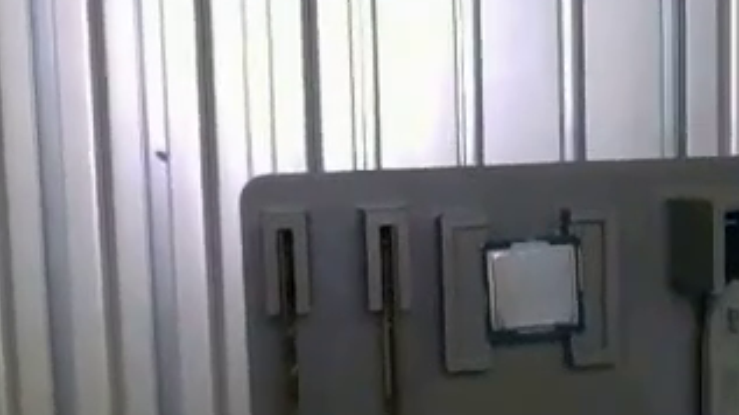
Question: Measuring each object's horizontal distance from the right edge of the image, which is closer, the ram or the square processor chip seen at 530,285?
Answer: the square processor chip

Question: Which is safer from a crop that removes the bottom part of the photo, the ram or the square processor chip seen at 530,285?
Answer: the square processor chip

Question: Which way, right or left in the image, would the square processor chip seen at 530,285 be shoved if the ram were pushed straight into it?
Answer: right

